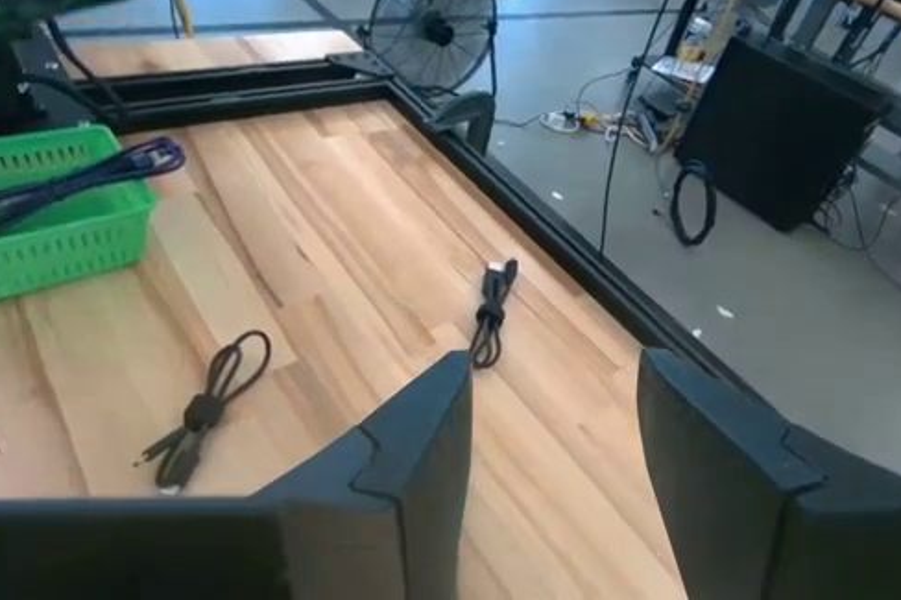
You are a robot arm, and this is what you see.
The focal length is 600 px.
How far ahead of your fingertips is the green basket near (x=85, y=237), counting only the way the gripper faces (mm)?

280

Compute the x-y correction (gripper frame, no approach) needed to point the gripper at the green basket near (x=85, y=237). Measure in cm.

28.7 left, 6.2 down

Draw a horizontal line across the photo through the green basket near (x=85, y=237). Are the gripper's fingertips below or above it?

below

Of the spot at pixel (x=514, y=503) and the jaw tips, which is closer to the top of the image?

the jaw tips

